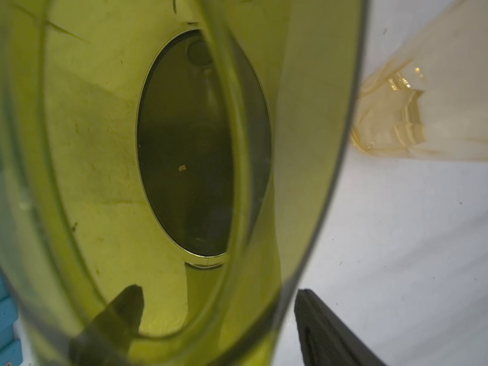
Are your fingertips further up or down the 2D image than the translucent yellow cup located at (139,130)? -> down
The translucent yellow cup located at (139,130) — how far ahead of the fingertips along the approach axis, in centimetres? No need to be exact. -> approximately 11cm
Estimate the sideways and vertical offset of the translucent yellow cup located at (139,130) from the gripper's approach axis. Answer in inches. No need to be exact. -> 3in left / 2in up
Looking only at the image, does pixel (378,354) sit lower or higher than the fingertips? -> lower
